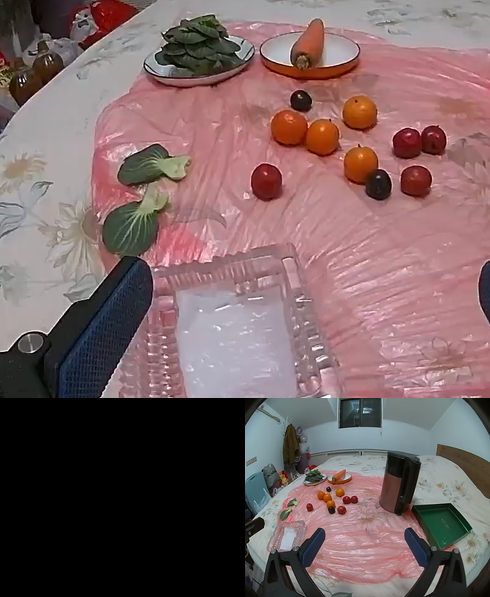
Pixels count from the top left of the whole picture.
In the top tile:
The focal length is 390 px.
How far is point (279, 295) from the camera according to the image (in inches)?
12.07

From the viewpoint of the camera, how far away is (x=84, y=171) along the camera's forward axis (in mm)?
451

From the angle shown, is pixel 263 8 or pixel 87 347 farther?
pixel 263 8

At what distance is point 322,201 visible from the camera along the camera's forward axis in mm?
377

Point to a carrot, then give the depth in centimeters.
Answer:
[309, 45], 56.8 centimeters

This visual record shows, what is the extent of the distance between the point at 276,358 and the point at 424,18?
0.836 meters

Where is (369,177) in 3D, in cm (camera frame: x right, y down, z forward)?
(12.4, -2.0, 37.1)

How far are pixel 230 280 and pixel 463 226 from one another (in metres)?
0.220

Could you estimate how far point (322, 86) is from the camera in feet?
1.805

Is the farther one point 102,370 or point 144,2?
point 144,2

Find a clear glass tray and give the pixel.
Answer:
(235, 347)

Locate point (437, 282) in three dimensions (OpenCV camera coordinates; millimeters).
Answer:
(155, 74, 286)

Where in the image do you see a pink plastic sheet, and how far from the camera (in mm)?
(373, 257), 319 mm

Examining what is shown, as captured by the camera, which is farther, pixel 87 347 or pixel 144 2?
pixel 144 2

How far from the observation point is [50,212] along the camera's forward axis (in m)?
0.401

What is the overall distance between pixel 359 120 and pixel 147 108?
293 mm

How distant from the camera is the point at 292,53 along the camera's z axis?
1.867 feet

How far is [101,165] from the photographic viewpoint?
1.428 ft

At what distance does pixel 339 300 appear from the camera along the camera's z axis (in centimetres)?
29.5

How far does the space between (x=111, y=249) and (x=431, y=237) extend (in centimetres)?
29.8
